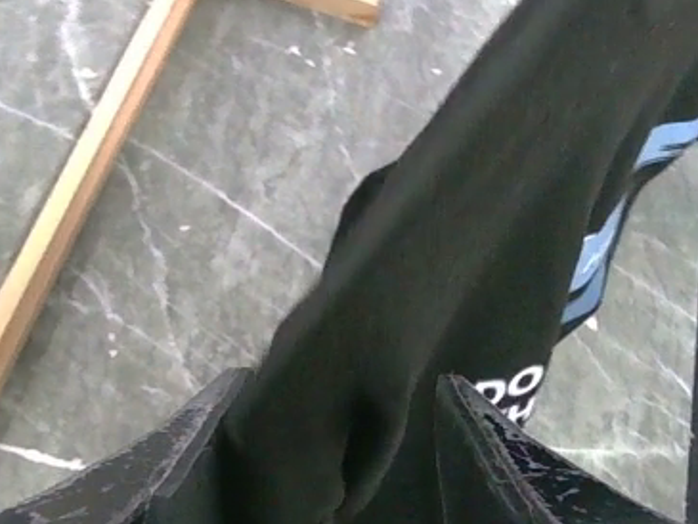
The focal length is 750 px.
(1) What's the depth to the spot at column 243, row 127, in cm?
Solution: 52.9 centimetres
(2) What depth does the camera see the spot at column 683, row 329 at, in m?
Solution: 0.499 metres
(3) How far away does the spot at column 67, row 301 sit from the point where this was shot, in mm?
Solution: 462 millimetres
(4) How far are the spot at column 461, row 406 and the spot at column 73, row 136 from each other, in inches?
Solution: 17.9 inches
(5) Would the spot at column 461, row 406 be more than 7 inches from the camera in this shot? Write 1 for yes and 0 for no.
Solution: 0
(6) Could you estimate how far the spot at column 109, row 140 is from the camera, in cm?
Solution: 48.9 centimetres
